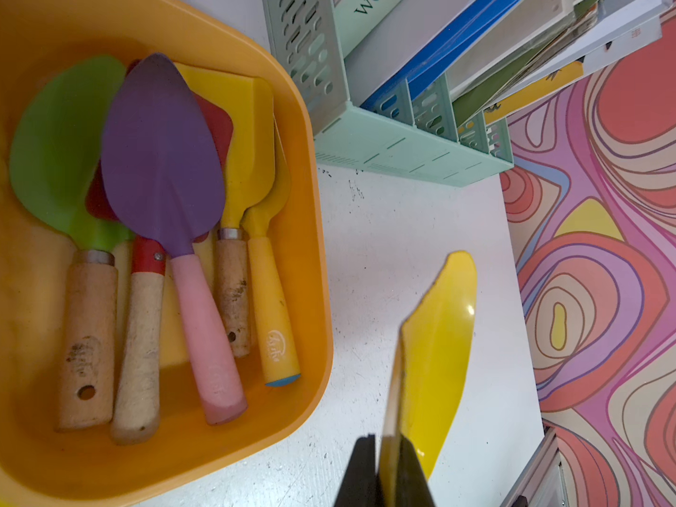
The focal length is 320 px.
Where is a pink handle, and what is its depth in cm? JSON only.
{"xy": [216, 375], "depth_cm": 19.7}
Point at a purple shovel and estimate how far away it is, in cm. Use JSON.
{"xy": [160, 156], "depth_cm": 18.6}
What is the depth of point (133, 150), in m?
0.176
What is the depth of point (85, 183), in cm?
18.1
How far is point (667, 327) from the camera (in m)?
0.546
